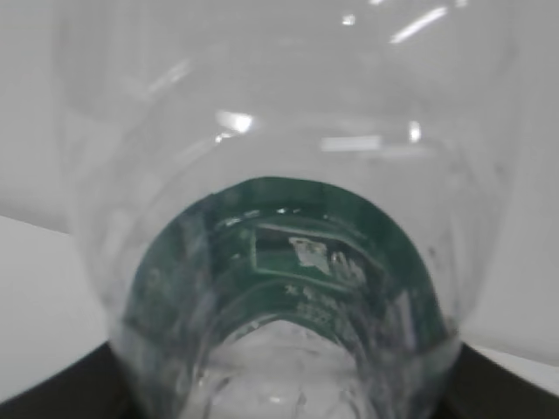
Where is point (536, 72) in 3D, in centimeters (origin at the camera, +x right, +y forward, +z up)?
(20.0, 34.0, 9.6)

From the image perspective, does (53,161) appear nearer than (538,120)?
No

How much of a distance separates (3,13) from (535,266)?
1.774 ft

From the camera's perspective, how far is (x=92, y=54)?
15.33 inches

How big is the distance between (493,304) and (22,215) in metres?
0.501

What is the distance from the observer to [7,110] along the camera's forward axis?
1.413ft

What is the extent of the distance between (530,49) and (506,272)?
20.1 centimetres

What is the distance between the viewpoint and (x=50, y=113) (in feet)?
1.389

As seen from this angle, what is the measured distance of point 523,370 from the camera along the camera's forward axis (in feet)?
1.199

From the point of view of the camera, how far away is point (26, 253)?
16.13 inches

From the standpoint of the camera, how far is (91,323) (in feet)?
1.115

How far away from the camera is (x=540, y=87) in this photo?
344 millimetres

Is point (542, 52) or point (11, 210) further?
point (11, 210)

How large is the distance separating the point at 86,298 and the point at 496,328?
385 millimetres

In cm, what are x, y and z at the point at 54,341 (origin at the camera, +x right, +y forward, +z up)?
(-16.6, 31.6, -10.8)

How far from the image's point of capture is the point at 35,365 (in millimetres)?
295

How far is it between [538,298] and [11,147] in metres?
0.544

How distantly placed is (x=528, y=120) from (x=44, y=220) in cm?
48.6

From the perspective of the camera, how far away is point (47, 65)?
40.4cm

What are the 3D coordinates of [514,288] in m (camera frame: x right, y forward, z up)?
(0.221, 0.411, -0.090)
